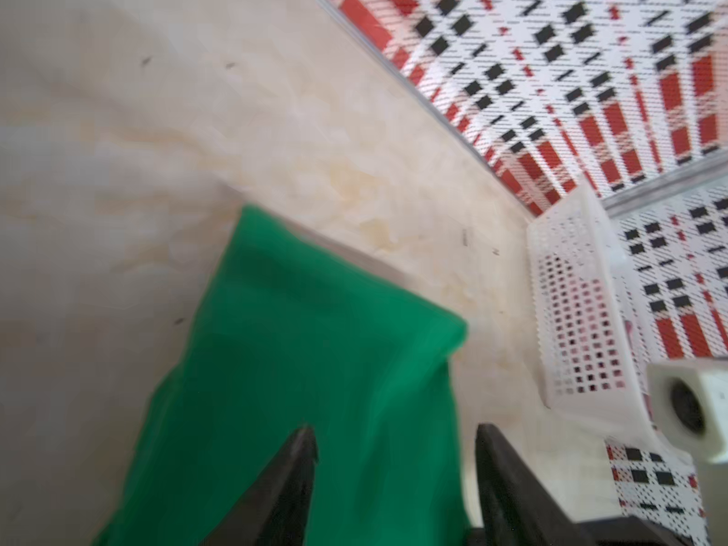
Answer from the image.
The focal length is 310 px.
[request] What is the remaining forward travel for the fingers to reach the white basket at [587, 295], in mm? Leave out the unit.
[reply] 266
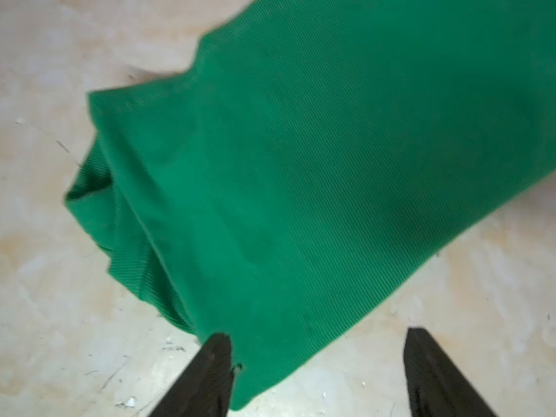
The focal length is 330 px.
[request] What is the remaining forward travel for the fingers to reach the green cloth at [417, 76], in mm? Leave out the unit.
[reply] 138
